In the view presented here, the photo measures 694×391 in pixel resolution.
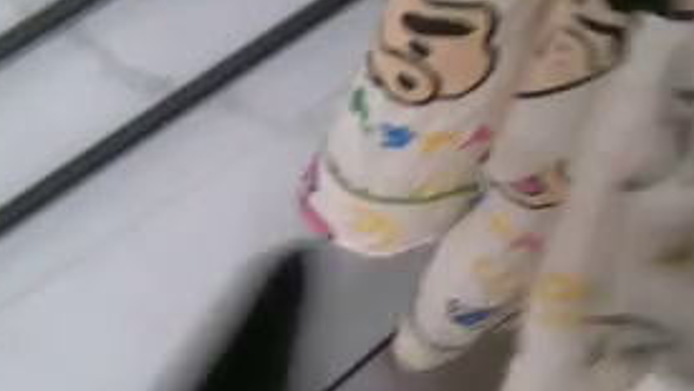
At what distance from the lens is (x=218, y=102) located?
78.4 cm

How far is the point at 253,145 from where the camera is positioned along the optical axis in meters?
0.766

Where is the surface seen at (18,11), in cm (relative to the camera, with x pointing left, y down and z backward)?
(30.4, -17.1, -83.4)

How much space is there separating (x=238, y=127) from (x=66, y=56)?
17.6 centimetres

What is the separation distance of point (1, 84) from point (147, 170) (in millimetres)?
162

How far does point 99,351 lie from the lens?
27.68 inches

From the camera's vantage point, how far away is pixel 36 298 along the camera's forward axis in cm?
72.4

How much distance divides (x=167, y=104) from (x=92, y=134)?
73mm

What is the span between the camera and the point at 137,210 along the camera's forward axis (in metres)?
0.749

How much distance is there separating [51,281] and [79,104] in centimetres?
16.8

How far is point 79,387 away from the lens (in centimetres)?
69.3

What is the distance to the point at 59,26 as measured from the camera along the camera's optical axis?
0.821m

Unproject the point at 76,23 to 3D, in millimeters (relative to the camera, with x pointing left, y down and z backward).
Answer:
(248, -158, -822)

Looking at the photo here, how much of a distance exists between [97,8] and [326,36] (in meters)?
0.218

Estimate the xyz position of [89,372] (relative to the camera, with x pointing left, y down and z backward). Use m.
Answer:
(0.211, 0.148, -0.697)

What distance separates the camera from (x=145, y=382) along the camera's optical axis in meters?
0.692

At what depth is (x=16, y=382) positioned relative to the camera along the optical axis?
2.290 ft
